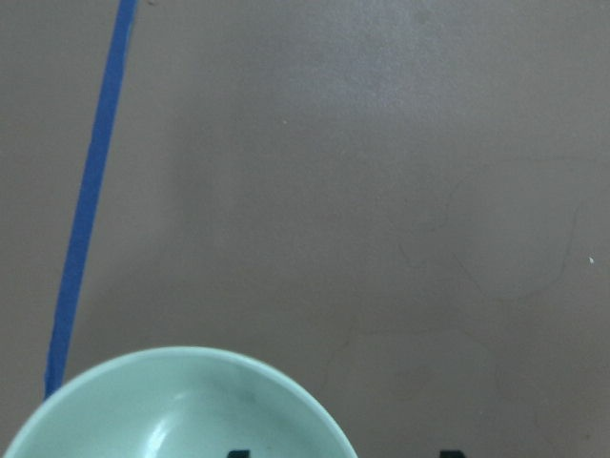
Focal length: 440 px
Query: What's the depth of the spot at x=363, y=416 in this frame?
Result: Roughly 0.206 metres.
Query: Please tell me the depth of the spot at x=436, y=170 as seen from the camera.
Result: Roughly 0.214 metres.
Query: Work out how far the spot at x=456, y=281 is from the camera's viewpoint.
Result: Roughly 0.210 metres.
Query: the depth at the spot at x=526, y=246?
Result: Roughly 0.211 metres.
